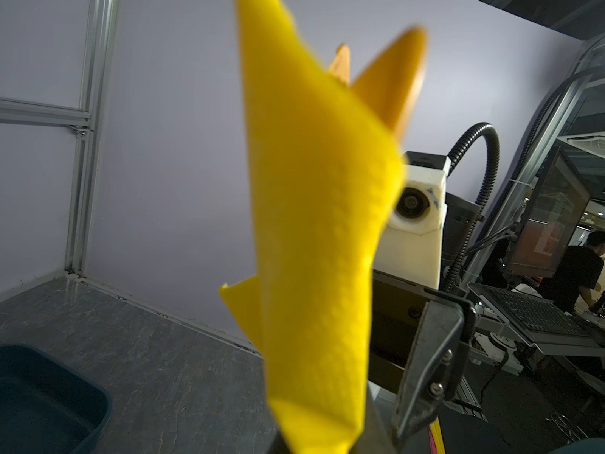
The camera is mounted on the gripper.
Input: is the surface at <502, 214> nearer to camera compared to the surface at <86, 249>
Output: yes
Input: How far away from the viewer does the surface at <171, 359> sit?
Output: 24.5 inches
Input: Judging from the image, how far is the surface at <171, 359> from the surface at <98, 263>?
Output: 15.3 inches
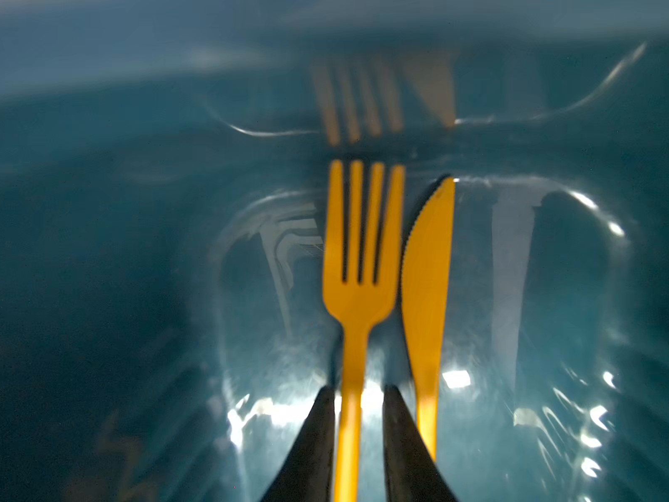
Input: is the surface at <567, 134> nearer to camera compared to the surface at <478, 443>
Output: yes
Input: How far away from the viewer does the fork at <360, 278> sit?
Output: 3.4 inches
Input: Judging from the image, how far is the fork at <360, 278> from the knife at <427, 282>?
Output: 0.8 inches
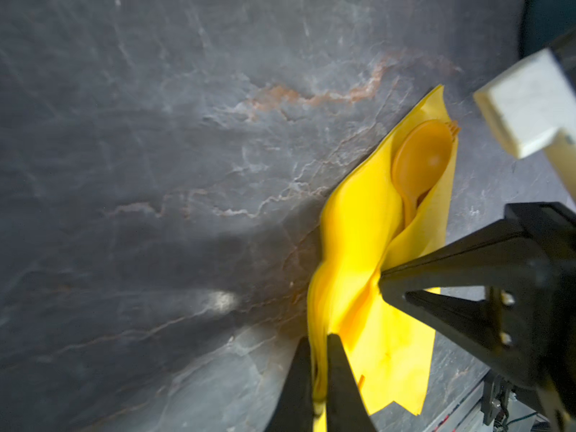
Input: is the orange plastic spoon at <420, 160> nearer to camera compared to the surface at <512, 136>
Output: no
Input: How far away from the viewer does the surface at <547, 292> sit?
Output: 3.4 inches
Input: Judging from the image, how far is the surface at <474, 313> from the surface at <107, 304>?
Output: 6.9 inches
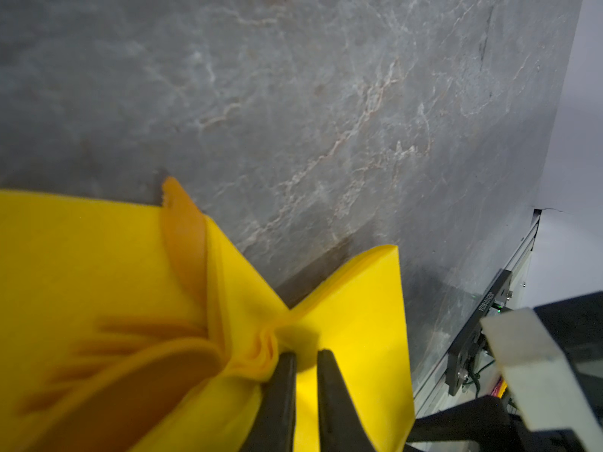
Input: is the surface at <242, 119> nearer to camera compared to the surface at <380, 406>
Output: yes
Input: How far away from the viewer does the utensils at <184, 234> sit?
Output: 2.6 inches
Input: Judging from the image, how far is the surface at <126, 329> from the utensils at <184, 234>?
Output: 1.0 inches
